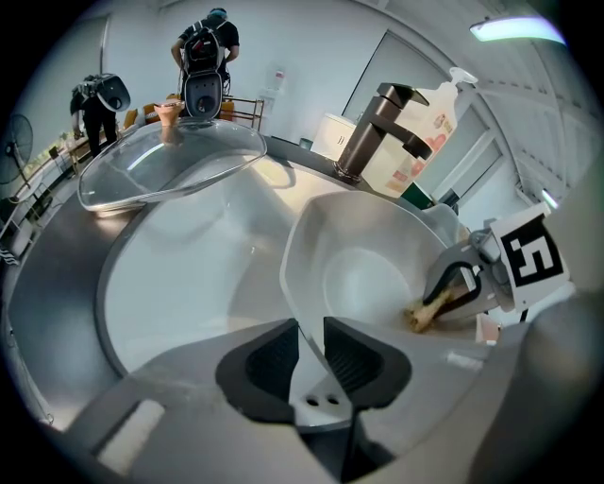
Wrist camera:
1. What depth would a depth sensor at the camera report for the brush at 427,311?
Roughly 14.3 cm
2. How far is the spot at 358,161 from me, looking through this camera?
Roughly 22.6 cm
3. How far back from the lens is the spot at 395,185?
Roughly 25.3 cm
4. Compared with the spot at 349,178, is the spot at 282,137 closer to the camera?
No
